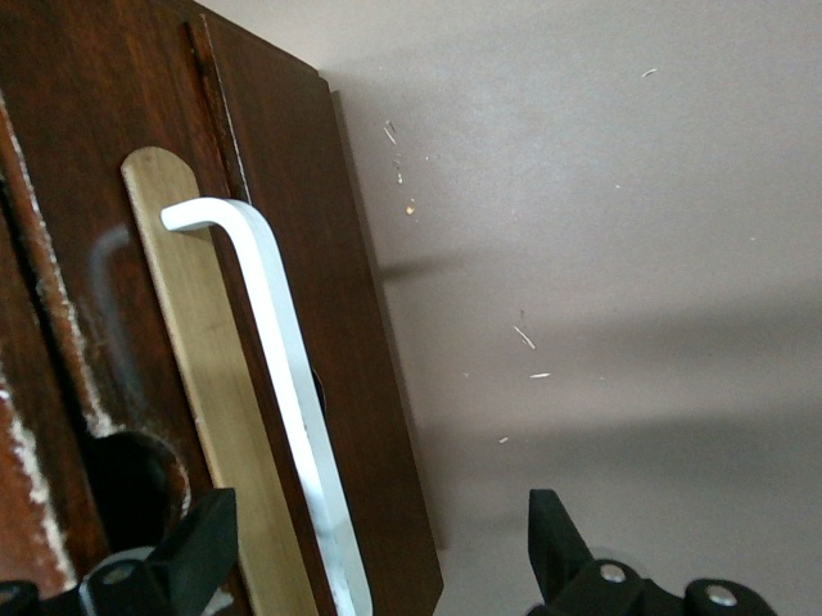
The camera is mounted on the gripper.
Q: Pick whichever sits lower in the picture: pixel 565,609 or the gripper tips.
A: Pixel 565,609.
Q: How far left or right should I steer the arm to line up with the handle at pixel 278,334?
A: 3.2 centimeters left.
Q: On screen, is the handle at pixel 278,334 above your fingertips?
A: Yes.
